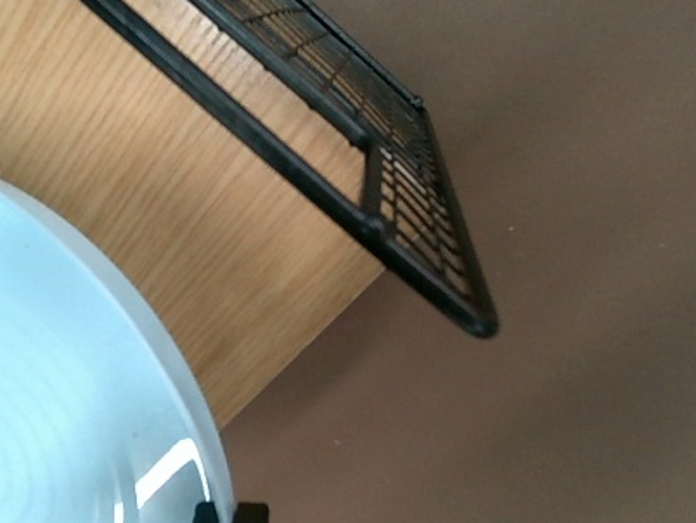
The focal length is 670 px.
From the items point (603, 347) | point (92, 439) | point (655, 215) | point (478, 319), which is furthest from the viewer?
point (603, 347)

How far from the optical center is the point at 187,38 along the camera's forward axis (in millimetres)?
160

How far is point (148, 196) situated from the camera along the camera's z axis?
20.0 centimetres

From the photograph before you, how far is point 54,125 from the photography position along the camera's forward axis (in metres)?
0.193

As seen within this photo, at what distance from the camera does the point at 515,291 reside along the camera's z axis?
1.244 ft

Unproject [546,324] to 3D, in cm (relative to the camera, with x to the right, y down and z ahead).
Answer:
(11.0, 3.6, 38.6)

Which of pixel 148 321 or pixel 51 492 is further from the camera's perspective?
pixel 51 492

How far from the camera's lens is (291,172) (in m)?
0.106

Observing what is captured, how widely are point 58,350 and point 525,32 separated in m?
0.265

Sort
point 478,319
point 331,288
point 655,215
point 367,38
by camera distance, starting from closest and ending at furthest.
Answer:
point 478,319 → point 331,288 → point 367,38 → point 655,215

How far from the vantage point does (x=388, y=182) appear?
0.154 metres

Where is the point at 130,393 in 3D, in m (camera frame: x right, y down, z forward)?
(-0.052, 0.032, 0.156)

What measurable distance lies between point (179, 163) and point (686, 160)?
265 mm

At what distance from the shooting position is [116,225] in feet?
0.670

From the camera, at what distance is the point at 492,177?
357 millimetres

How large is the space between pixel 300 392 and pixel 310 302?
213 mm

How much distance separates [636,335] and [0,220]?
341 mm

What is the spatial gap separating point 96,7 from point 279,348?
0.453 feet

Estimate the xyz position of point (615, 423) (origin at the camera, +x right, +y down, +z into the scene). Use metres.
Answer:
(0.157, 0.096, 0.406)

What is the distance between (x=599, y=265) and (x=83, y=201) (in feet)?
0.902

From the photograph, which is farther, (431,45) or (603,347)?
(603,347)

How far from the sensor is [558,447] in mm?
415

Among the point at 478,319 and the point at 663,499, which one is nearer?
the point at 478,319
